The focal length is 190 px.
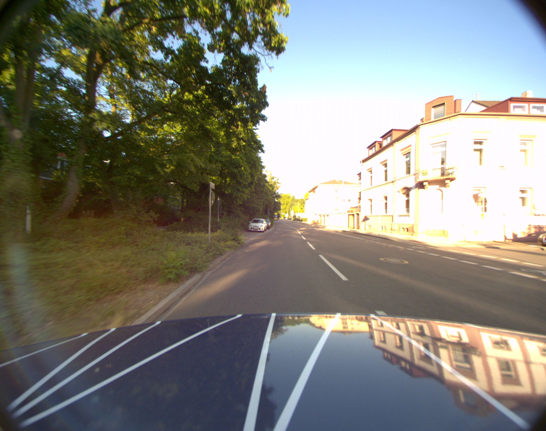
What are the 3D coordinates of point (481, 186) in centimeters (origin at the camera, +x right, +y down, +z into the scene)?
(1555, -232, 1439)

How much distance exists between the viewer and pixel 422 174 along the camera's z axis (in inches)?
619

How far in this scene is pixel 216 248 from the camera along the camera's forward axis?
311 inches

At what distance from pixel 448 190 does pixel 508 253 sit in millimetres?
6165

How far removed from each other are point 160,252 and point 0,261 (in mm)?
2854

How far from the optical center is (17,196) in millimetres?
4523

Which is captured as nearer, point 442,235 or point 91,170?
point 91,170

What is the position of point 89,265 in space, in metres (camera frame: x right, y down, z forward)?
(-3.83, 1.00, 3.98)

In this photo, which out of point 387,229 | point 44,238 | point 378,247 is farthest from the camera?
point 387,229

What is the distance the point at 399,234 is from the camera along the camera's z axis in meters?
18.5

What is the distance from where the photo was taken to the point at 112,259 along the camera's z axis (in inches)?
174

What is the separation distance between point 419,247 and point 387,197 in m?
10.3

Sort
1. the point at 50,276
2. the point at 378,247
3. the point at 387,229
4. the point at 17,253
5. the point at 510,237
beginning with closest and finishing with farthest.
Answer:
the point at 50,276 < the point at 17,253 < the point at 378,247 < the point at 510,237 < the point at 387,229

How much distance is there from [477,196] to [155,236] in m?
19.6

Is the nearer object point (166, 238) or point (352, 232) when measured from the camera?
point (166, 238)

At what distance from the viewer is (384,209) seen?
21.6 m

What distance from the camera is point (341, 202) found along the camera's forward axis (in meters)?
51.2

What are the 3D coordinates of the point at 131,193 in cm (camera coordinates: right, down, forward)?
(-580, -99, 779)

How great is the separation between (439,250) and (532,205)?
36.6 ft

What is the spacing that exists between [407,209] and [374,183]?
634cm

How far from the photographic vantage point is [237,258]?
7808 mm

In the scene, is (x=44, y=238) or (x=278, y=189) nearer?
(x=44, y=238)

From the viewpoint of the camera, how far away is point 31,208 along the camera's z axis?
5.59 m
